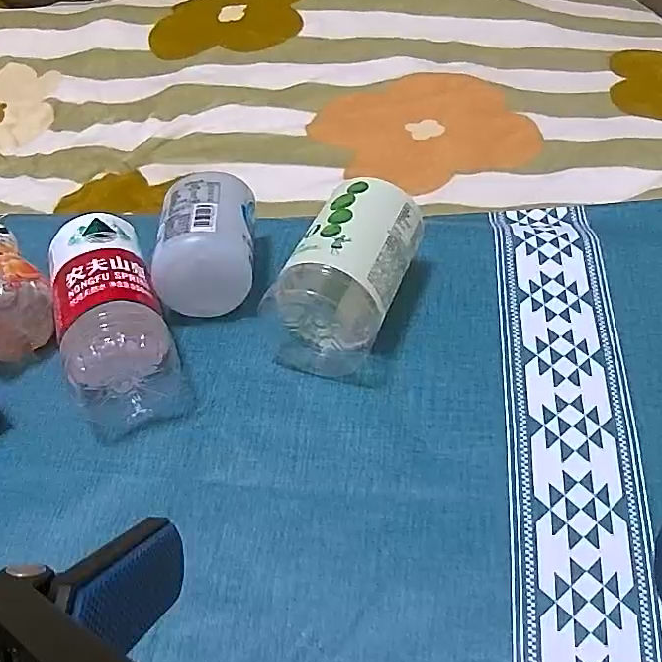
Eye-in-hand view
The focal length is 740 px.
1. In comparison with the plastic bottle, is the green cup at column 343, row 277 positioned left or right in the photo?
right
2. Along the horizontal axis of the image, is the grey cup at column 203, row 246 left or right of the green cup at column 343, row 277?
left
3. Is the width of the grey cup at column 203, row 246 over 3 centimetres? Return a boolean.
true
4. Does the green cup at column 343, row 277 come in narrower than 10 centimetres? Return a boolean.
true
